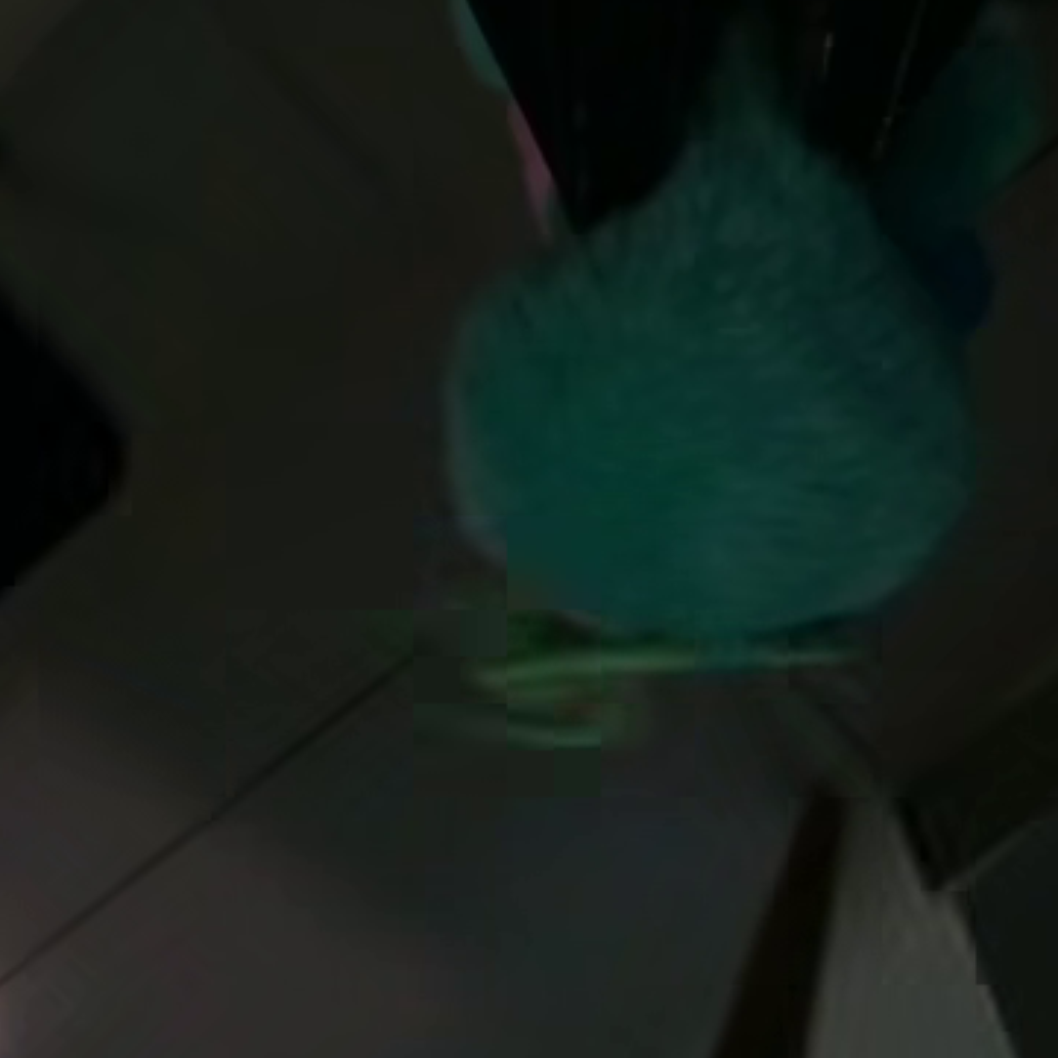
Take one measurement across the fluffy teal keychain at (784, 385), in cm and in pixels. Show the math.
Physical size ≈ 4.5 cm
Edges: (463, 327), (971, 420)
Size in pixels = √((971 − 463)² + (420 − 327)²) = 516 px
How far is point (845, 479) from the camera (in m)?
0.091
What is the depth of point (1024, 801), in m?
0.633
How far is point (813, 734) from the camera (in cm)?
72.5
